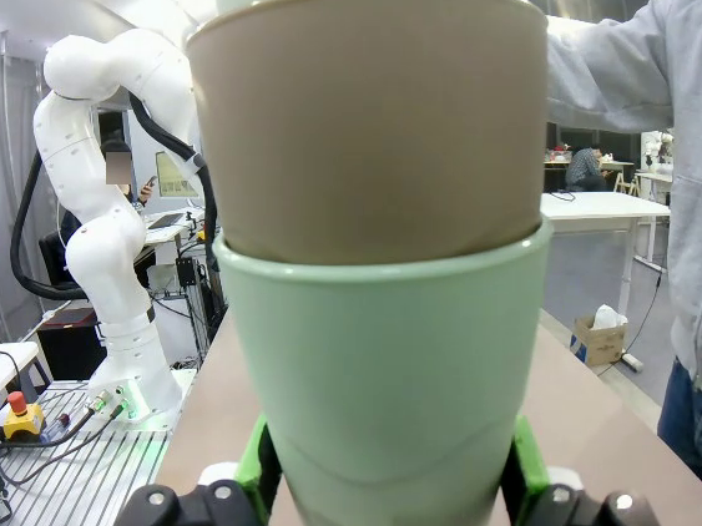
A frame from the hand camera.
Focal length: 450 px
The distance between the lens and the surface at x=213, y=79 is 3 in.
Judging by eye, the mint cup located at x=388, y=388 is 3 in from the camera.
The distance from the camera to the surface at x=571, y=161 is 235 in.
